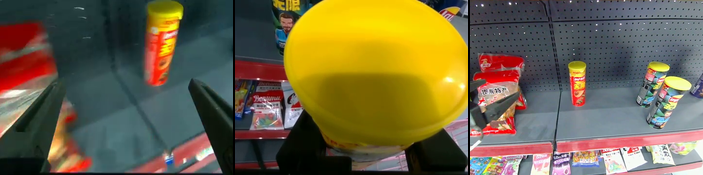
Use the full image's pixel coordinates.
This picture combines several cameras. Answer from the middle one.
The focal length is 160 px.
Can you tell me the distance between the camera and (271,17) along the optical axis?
437 mm

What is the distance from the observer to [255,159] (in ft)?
2.979

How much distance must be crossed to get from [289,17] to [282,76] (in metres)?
0.138

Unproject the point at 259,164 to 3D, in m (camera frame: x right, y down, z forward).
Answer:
(-0.522, 0.442, 0.894)

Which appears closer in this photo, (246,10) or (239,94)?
(246,10)

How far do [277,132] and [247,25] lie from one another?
448mm

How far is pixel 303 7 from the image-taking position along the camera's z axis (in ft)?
0.924

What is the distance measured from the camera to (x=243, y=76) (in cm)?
34.7

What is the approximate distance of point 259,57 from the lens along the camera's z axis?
1.127 ft

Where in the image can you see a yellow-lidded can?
(379, 73)

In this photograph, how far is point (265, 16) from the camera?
43.4cm

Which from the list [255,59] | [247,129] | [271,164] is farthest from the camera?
[271,164]

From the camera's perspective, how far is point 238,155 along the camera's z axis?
89.4 centimetres

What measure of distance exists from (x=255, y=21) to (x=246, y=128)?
1.450ft

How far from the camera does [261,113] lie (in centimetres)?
65.9

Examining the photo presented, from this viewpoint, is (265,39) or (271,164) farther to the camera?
(271,164)

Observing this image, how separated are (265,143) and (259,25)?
0.804 meters

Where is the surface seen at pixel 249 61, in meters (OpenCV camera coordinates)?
(-0.218, -0.056, 0.336)
